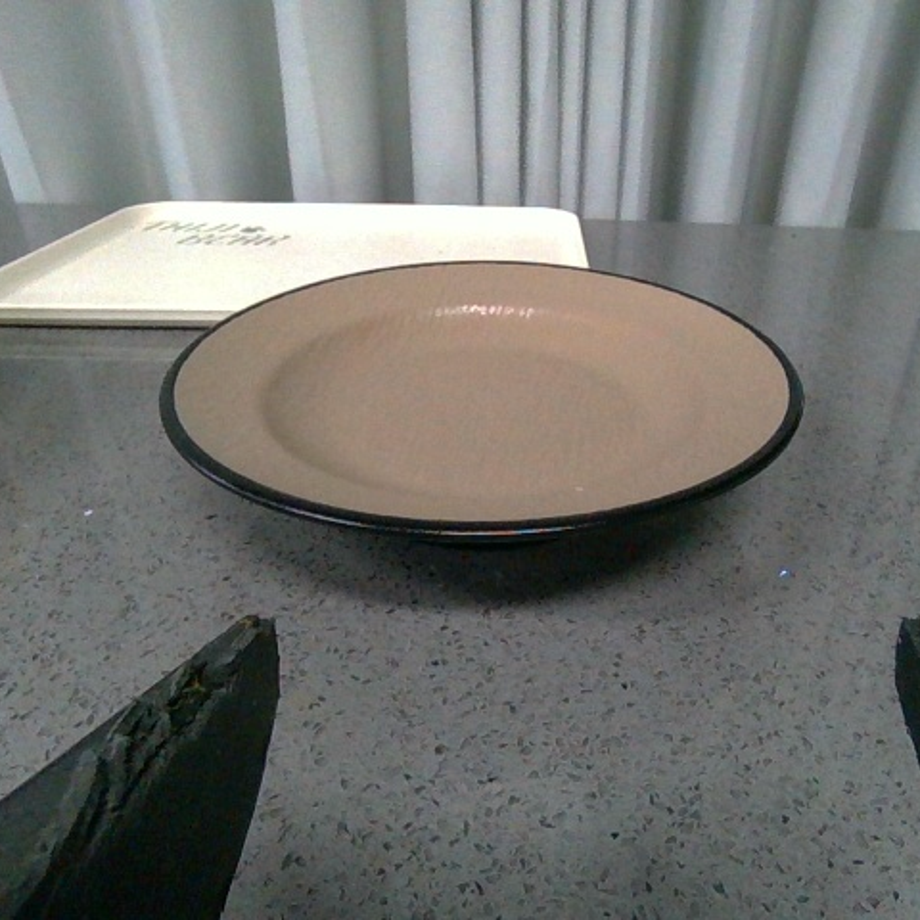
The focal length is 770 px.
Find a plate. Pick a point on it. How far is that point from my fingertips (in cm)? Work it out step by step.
Where the fingertips would meet: pixel (568, 640), depth ≈ 10.0 cm
Plate: pixel (451, 401), depth ≈ 32.0 cm
Forward = object depth − fingertip depth = 32.0 − 10.0 = 22.0 cm
Right of the fingertips ≈ -3.2 cm
Down from the fingertips ≈ -5.1 cm
Distance = √(forward² + right² + down²) = √(22.0² + (-3.2)² + (-5.1)²) = 22.8 cm
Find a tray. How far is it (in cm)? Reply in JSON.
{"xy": [169, 263], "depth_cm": 55.1}
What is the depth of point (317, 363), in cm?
31.5
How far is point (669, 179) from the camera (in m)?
0.690
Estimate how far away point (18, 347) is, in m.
0.423
